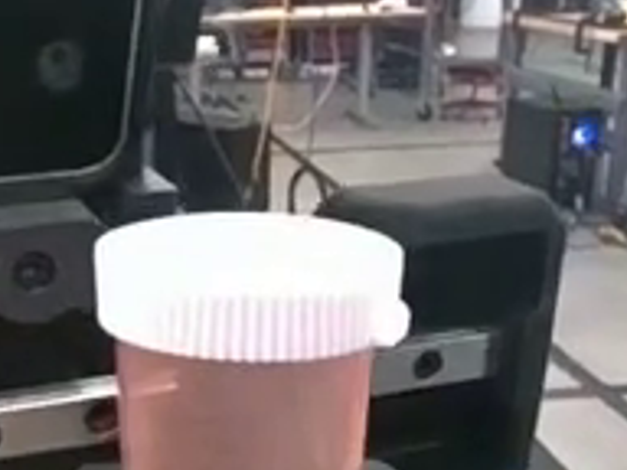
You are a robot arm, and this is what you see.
Query: Verify: pixel (x=27, y=458) has smaller depth from the camera than pixel (x=625, y=465).
Result: yep
Query: What's the range from the camera to pixel (x=589, y=151)? Answer in millimetres. Answer in a sentence.
Result: That's 5620 millimetres.
Query: Roughly how far is pixel (x=47, y=210) from pixel (x=27, y=458) in the actual scene? Answer in millimetres. Answer in a sentence.
Result: It's about 40 millimetres.
Query: Report the depth difference of pixel (x=576, y=181) with respect to pixel (x=220, y=236). Answer in millimetres. Tell me briefly.
Result: 5570 millimetres.
Query: Estimate depth: pixel (x=119, y=93). Answer in millimetres. Tell me briefly.
Result: Looks like 171 millimetres.
Query: i need the depth for pixel (x=47, y=210)
Answer in millimetres. Tell me briefly.
Result: Looks like 166 millimetres.
